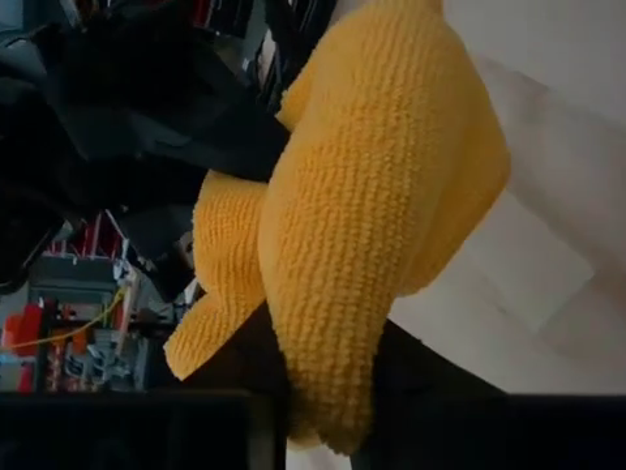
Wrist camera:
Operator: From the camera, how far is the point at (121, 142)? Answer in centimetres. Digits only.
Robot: 13.6
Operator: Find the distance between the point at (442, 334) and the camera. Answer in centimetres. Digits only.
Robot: 26.1
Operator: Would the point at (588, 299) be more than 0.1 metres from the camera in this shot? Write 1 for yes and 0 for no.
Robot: 1
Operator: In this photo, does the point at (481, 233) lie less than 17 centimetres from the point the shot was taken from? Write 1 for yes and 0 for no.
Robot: 0
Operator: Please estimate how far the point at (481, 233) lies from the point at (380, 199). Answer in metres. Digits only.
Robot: 0.184
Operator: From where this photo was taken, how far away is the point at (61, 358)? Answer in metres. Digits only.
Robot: 2.575
